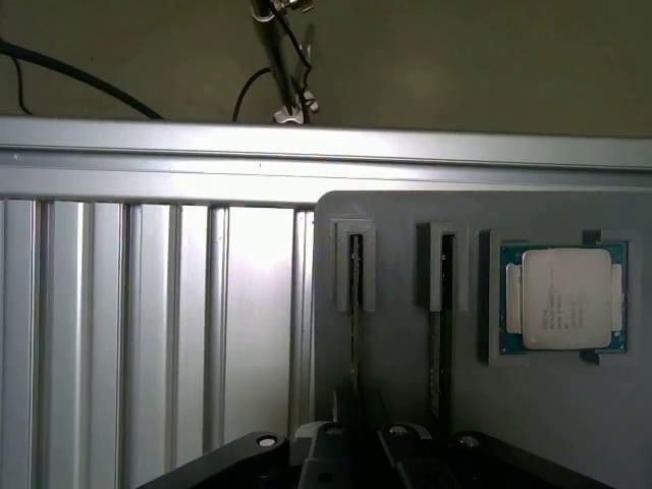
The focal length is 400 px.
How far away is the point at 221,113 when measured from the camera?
3.371 feet

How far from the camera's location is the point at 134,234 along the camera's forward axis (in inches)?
7.30

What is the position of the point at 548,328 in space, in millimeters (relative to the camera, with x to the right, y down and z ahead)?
(93, 33, 165)

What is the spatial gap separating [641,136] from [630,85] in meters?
0.14

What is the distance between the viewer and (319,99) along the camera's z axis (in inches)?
40.67

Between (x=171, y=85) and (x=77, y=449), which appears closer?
(x=77, y=449)

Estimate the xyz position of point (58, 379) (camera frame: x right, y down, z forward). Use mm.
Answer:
(-123, 60, 184)

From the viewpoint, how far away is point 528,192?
17.7 centimetres

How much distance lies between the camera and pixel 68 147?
182mm

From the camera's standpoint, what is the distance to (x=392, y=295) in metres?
0.18

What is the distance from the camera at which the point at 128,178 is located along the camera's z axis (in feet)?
0.60

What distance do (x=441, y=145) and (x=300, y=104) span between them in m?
0.51

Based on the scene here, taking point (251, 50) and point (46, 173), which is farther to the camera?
point (251, 50)

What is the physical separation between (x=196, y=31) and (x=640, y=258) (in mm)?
1135

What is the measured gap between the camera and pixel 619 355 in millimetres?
168

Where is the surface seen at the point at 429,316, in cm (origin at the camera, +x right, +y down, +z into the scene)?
(4.6, 3.0, 17.7)

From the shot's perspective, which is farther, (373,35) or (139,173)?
(373,35)

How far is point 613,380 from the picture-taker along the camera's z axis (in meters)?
0.18

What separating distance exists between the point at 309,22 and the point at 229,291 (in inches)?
41.08

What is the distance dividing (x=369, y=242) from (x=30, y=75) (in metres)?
1.25

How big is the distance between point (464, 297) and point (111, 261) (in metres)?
0.16
